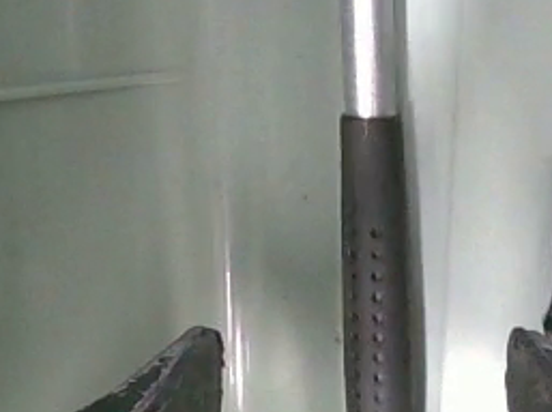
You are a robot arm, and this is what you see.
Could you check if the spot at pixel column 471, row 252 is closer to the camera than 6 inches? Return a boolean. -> False
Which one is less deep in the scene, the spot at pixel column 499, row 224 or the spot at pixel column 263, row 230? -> The spot at pixel column 499, row 224.
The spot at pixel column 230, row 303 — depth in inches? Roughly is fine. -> 10 inches.
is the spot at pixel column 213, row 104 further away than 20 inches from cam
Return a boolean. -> False
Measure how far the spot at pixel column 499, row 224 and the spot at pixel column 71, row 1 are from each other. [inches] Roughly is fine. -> 4 inches.
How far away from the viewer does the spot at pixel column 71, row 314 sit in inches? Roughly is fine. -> 8 inches.
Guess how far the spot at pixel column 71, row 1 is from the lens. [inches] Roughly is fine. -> 8 inches.
